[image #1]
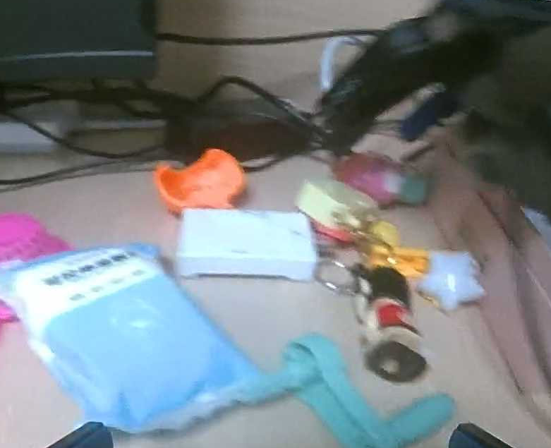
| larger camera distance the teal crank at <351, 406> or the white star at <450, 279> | the white star |
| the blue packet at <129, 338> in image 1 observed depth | 0.194 meters |
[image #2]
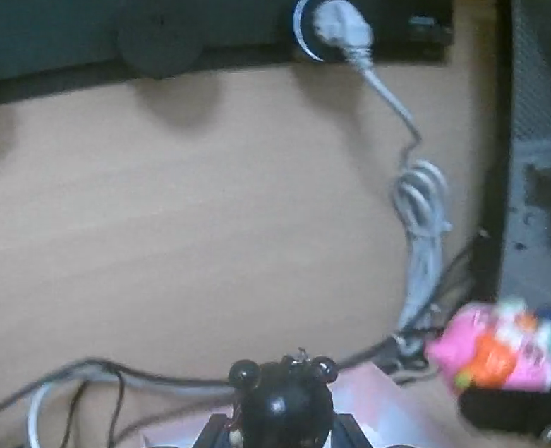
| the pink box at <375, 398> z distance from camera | 0.407 meters |
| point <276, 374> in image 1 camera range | 0.226 meters |
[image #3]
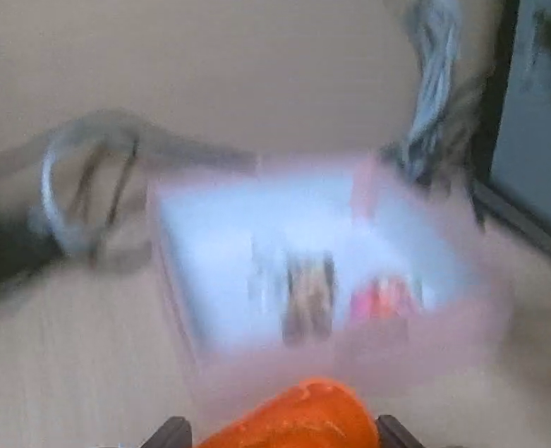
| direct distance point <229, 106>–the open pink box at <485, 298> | 0.286 meters |
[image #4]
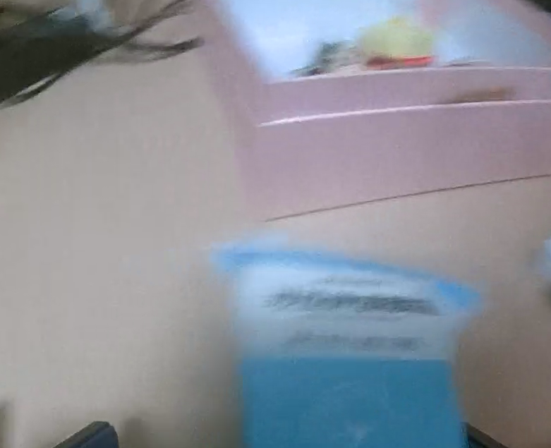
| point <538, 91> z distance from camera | 0.228 meters |
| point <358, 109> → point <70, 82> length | 0.200 meters |
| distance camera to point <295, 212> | 0.222 meters |
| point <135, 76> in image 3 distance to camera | 0.427 meters |
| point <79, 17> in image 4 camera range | 0.334 meters |
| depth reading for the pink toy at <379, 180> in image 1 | 0.371 meters |
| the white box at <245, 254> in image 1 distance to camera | 0.287 meters |
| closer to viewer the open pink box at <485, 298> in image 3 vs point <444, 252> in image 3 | the open pink box at <485, 298> in image 3 |
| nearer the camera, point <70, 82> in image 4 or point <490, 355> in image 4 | point <490, 355> in image 4 |
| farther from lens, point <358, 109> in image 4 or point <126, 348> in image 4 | point <358, 109> in image 4 |
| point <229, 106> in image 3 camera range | 0.471 meters |
